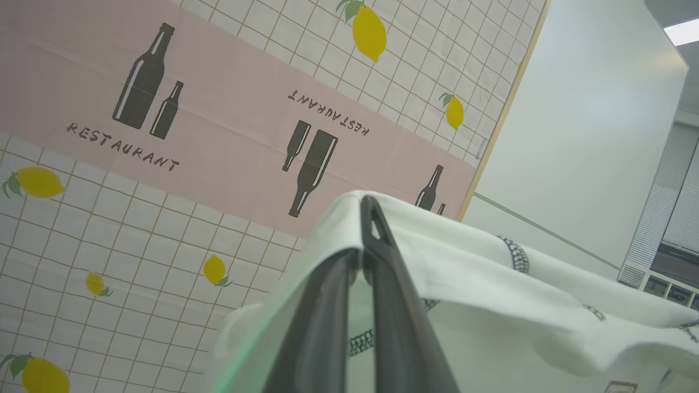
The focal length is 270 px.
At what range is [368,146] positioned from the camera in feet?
1.909

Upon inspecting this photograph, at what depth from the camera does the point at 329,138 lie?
0.560m

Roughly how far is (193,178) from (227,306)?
10.56 inches

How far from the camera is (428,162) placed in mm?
620

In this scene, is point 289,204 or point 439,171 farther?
point 439,171

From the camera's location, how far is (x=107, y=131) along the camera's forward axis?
466mm

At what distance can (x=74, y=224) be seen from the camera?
0.469 meters

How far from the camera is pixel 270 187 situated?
541mm

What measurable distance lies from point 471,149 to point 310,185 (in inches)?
15.73

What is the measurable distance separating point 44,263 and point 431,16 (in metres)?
0.909

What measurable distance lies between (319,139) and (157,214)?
0.339 meters

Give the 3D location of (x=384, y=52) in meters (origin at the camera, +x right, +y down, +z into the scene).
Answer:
(0.081, -0.282, 0.568)

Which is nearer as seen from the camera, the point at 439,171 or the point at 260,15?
the point at 260,15

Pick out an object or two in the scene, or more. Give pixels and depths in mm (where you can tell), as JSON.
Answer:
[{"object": "printed cloth", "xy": [136, 229], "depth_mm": 493}, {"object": "garment", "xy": [492, 294]}, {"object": "white wall", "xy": [578, 136]}, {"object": "pink band", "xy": [229, 109]}]

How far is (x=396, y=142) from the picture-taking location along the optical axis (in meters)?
0.597

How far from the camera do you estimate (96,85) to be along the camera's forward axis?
45.4 cm

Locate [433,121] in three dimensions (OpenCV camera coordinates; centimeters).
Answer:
(20.0, -14.6, 61.5)

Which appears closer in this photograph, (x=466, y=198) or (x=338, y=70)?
(x=338, y=70)
